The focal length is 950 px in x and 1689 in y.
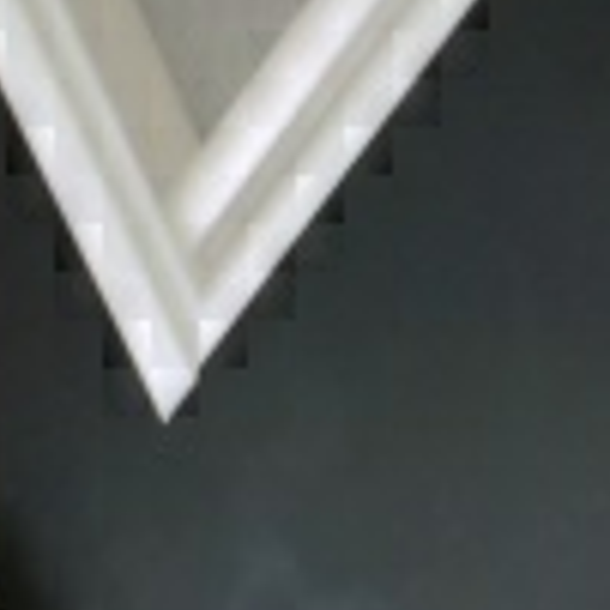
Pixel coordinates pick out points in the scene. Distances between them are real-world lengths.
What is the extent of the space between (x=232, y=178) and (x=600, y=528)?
0.107 meters

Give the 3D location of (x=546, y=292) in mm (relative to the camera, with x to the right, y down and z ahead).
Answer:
(51, -1, 201)

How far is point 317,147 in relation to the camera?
13.9 cm

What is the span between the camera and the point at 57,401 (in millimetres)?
201

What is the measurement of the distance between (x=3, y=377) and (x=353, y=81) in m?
0.097

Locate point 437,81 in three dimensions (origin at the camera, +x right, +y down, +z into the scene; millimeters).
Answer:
(27, -25, 195)

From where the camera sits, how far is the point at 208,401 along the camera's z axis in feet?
0.663

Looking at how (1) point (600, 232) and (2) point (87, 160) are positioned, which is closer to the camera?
(2) point (87, 160)

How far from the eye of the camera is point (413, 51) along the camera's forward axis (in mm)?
137

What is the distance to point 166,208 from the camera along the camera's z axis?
0.142m

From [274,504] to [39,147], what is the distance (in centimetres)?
8.6

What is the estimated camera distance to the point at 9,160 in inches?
7.63

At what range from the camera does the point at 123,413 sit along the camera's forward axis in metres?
0.202

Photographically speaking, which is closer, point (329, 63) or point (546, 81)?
point (329, 63)

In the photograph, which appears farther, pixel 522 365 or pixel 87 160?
pixel 522 365

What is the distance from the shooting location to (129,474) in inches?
8.02

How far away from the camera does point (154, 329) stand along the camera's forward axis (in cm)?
13.8

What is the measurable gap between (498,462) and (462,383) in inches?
0.52

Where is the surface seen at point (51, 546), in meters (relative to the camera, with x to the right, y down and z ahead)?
(-0.055, 0.030, 0.206)

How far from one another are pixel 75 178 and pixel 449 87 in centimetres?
8.7
